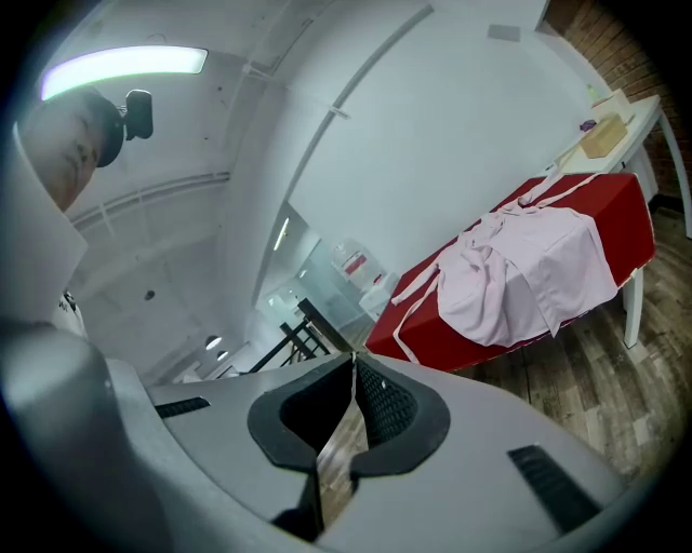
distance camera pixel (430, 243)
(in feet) 3.7
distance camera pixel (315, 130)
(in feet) 3.5
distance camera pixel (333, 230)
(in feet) 4.9
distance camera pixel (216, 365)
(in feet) 12.7
